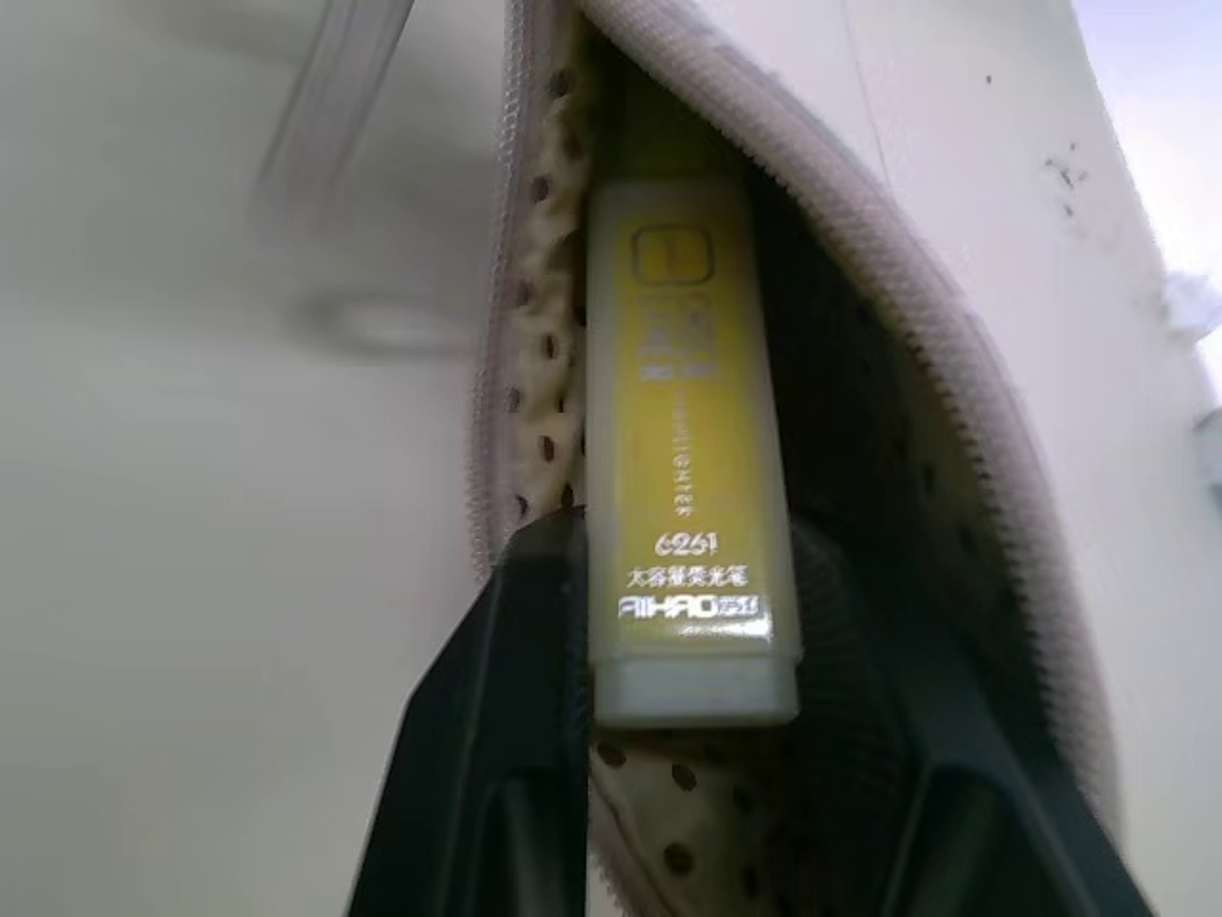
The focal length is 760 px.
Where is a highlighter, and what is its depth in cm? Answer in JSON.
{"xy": [690, 440], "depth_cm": 8.6}
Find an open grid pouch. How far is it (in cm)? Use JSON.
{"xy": [955, 383], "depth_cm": 6.9}
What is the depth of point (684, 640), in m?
0.08
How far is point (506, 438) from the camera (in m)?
0.10
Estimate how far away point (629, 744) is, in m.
0.09
